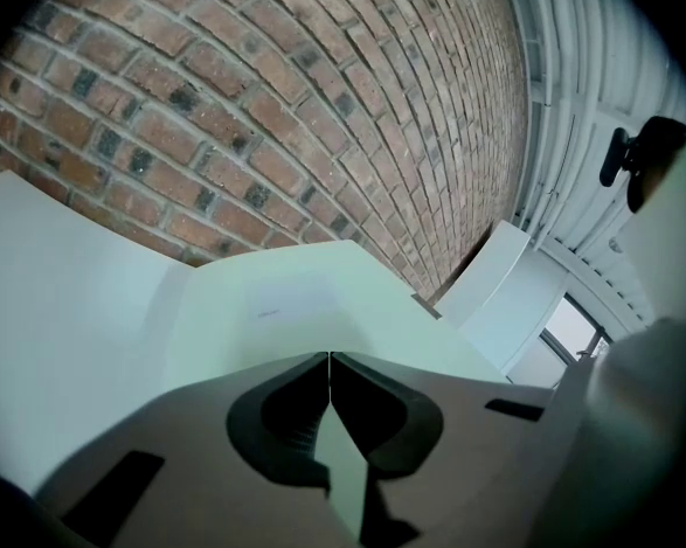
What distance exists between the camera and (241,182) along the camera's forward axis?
0.798 ft

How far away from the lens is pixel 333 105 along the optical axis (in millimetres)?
233

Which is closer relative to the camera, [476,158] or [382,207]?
[382,207]

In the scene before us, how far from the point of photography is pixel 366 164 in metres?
0.345

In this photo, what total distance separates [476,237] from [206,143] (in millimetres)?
1526

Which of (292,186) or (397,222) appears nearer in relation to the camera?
(292,186)

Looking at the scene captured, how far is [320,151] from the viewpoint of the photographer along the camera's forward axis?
0.917ft

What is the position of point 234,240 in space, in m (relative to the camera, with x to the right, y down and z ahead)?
(-0.207, -0.063, 0.296)

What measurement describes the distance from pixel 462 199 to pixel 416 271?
40.2cm

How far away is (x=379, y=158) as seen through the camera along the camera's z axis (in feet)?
1.151

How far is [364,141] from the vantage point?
0.308 m

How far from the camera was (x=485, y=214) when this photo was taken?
0.977 m

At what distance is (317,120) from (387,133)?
17.0cm

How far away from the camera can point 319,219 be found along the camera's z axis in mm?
373

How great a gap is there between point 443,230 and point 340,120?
67.6 cm

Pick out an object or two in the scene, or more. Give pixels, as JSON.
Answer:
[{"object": "cover", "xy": [289, 306]}]

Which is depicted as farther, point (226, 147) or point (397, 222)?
point (397, 222)

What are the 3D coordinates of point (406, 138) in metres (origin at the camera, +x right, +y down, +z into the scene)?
(0.158, -0.327, 0.348)
